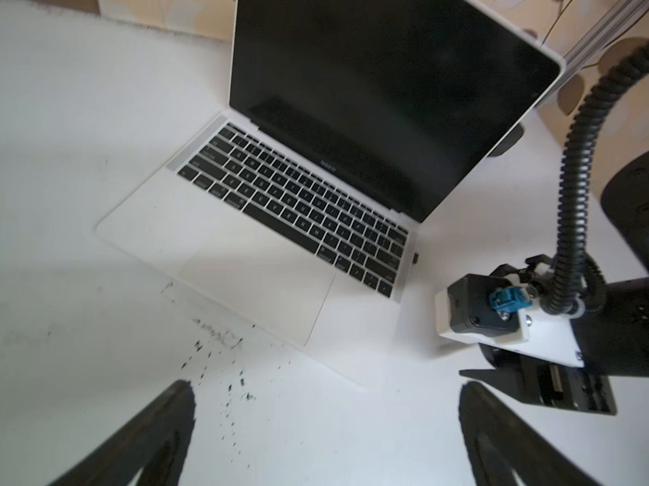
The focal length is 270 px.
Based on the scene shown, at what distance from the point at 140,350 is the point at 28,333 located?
8.1 cm

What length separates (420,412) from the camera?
10.74 inches

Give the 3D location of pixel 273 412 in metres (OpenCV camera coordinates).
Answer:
(-0.044, 0.139, 0.239)

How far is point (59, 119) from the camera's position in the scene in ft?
0.99

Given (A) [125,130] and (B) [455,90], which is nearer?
(B) [455,90]

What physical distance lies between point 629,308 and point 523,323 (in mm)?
65

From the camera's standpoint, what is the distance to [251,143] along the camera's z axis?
358 mm

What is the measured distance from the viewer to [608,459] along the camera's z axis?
0.31m

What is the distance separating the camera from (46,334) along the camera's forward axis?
0.722 feet

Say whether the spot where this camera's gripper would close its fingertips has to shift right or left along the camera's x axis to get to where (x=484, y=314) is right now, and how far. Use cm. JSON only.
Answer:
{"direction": "right", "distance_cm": 10.7}

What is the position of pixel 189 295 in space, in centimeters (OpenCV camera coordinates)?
(-12.8, 4.6, 26.2)

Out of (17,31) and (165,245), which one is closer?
(165,245)

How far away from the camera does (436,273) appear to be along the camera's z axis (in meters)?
0.35

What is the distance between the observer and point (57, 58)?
0.34m

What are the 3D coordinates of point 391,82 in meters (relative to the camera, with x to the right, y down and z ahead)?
(0.067, -0.152, 0.271)

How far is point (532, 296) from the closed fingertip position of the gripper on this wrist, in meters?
0.16

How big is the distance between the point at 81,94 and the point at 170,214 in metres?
0.19

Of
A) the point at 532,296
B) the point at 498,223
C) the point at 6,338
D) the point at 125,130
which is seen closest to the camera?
the point at 532,296

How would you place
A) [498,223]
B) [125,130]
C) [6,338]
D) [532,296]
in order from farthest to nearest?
[498,223] → [125,130] → [6,338] → [532,296]

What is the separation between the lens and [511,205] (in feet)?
1.53

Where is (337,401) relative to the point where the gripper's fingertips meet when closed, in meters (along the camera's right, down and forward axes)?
(0.011, 0.090, 0.161)

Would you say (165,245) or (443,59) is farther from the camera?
(165,245)

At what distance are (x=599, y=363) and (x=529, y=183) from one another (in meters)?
0.43

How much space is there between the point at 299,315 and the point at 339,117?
0.21 metres

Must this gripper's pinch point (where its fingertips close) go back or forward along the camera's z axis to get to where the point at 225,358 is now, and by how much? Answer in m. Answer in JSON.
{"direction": "forward", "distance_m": 0.152}

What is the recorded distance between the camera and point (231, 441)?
223 mm

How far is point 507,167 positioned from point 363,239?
1.237ft
